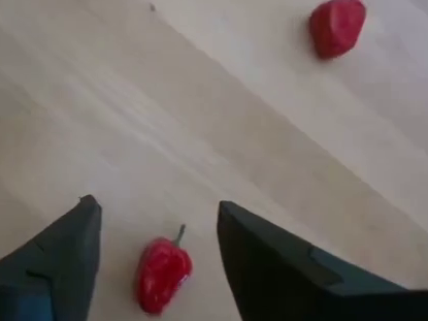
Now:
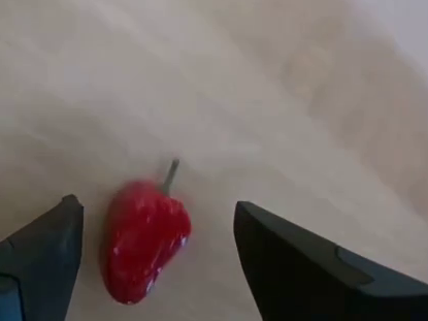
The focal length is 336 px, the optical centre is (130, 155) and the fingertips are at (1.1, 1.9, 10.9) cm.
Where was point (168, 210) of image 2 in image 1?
[178, 256]
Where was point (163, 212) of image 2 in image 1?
[175, 257]
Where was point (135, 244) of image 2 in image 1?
[157, 276]
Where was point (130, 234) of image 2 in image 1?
[154, 270]
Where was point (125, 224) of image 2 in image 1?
[150, 264]
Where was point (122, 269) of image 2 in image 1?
[148, 292]
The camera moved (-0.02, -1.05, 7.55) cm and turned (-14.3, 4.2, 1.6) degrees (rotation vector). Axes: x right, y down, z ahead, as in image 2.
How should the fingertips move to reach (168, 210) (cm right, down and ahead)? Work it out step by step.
In image 1: (178, 256)
Lens distortion: small
Without the rotation = (178, 256) rotated by (14.3, -4.2, -1.6) degrees = (153, 168)
Shift in y = 168 - 210 = -42 px
Pixels from centre = 168 - 155 = 13 px
Depth = (focal length · move down - pixels from centre · move ahead) / shift = (336 · (-1.05) - 13 · 7.55) / (-42) = (-352.8 - 98.15) / (-42) = -450.95 / (-42) = 10.7 cm
Right of the camera = (x - centre x) · depth / focal length = (168 - 130) · 10.7 / 336 = 1.2 cm
Down from the camera = (y - centre y) · depth / focal length = (210 - 155) · 10.7 / 336 = 1.8 cm
From the fingertips = (right, down, depth) - fingertips = (1.2, 1.8, 10.7) - (1.1, 1.9, 10.9) = (0.1, -0.1, -0.2) cm
Between the fingers? yes
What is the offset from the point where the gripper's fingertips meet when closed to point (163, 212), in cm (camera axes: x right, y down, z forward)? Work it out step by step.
In image 1: (175, 257)
Lens distortion: small
Without the rotation = (175, 257) rotated by (14.3, -4.2, -1.6) degrees = (150, 169)
Shift in y = 169 - 212 = -43 px
Pixels from centre = 169 - 155 = 14 px
Depth = (focal length · move down - pixels from centre · move ahead) / shift = (336 · (-1.05) - 14 · 7.55) / (-43) = (-352.8 - 105.7) / (-43) = -458.5 / (-43) = 10.7 cm
Right of the camera = (x - centre x) · depth / focal length = (163 - 130) · 10.7 / 336 = 1.1 cm
Down from the camera = (y - centre y) · depth / focal length = (212 - 155) · 10.7 / 336 = 1.8 cm
From the fingertips = (right, down, depth) - fingertips = (1.1, 1.8, 10.7) - (1.1, 1.9, 10.9) = (0.0, -0.1, -0.2) cm
Between the fingers? yes
